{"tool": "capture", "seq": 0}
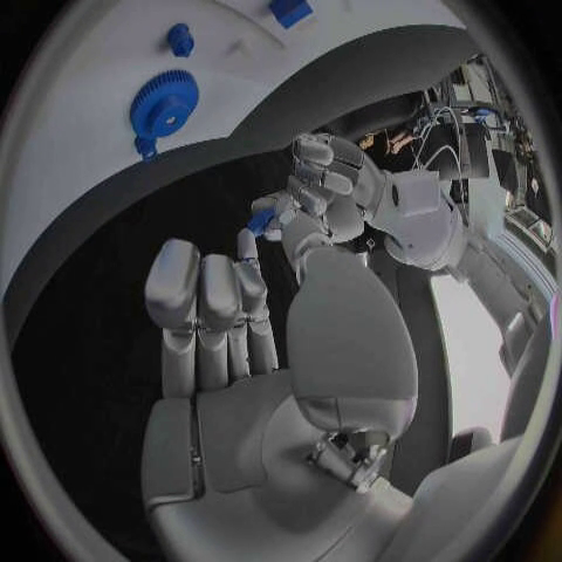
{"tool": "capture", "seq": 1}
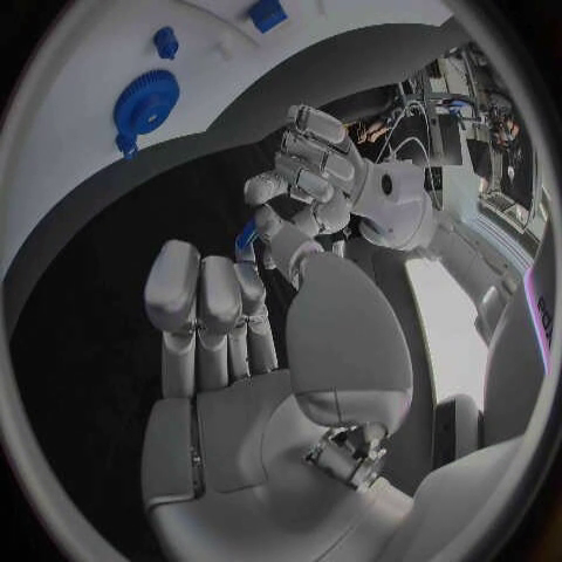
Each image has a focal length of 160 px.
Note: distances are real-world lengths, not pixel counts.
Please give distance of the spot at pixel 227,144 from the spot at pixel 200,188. approximately 0.358m
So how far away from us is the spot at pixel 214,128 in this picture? approximately 0.228m
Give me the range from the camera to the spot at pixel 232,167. approximately 0.816m
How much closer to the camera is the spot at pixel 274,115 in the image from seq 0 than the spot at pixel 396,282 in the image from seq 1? 1.614m
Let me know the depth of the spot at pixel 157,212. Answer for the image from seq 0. approximately 0.454m
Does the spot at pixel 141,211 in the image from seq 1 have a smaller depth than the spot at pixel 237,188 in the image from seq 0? yep
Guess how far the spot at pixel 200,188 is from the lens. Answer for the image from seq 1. approximately 0.645m
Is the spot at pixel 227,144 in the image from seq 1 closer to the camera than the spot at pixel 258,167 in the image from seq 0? yep
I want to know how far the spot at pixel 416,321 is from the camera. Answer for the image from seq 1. approximately 1.491m
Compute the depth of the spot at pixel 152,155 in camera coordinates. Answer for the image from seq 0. approximately 0.106m
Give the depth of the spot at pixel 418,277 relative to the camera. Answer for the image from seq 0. approximately 1.730m
